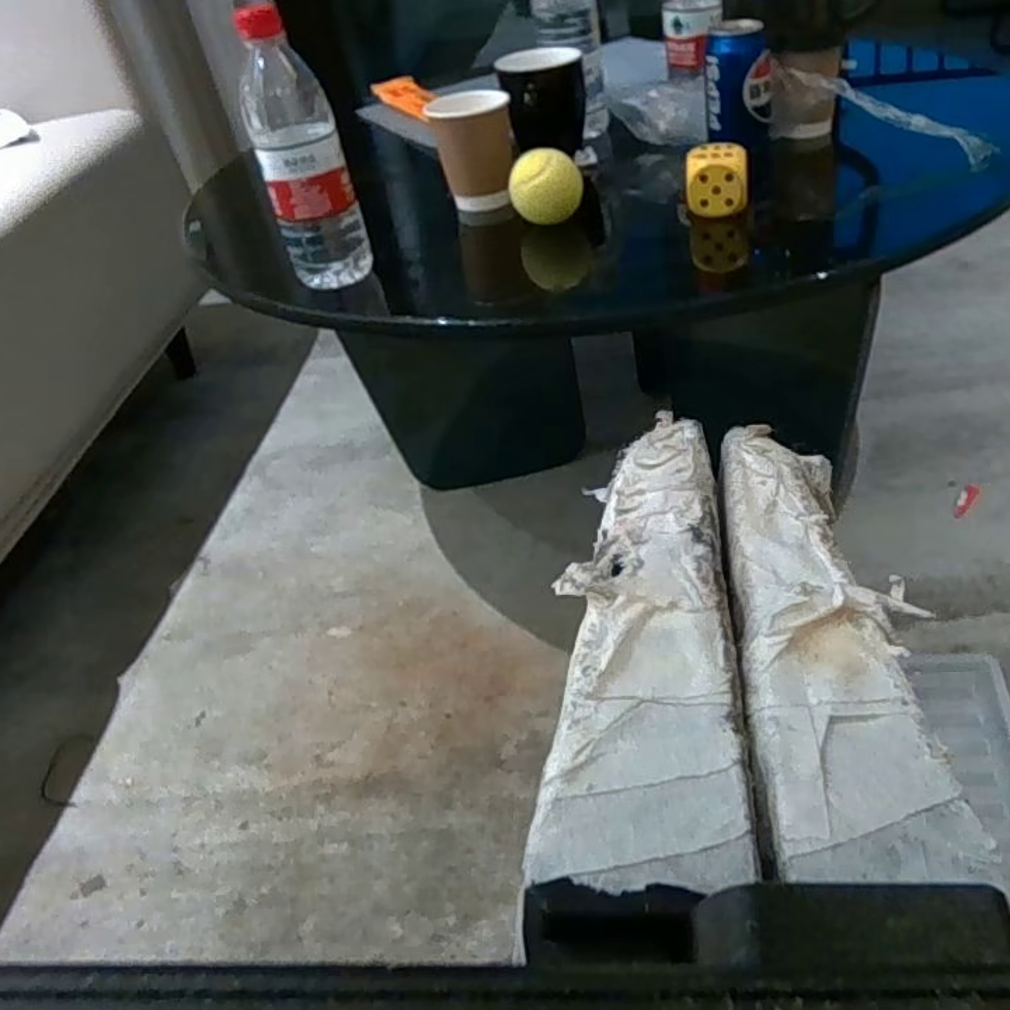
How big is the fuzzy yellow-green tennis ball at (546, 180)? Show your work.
Actual span ≈ 6.2 cm
Endpoints: (546, 149), (546, 223)
Span in the image = 223 − 149 = 74 px
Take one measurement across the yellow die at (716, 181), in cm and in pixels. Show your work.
Actual span ≈ 6.0 cm
Endpoints: (716, 143), (716, 216)
Span in the image = 216 − 143 = 73 px
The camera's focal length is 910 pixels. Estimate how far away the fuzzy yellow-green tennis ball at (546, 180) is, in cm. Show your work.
Depth = focal length × actual span ÷ span in the image = 910 × 6.2 ÷ 74 = 76.2 cm
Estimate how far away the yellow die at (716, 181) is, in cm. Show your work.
Depth = focal length × actual span ÷ span in the image = 910 × 6.0 ÷ 73 = 74.8 cm
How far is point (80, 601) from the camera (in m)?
1.154
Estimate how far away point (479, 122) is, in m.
0.812
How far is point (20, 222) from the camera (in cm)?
107.3
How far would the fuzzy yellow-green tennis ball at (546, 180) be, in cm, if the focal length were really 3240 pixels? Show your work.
Depth = focal length × actual span ÷ span in the image = 3240 × 6.2 ÷ 74 = 271.5 cm
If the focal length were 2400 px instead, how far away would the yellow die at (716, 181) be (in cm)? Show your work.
Depth = focal length × actual span ÷ span in the image = 2400 × 6.0 ÷ 73 = 197.3 cm
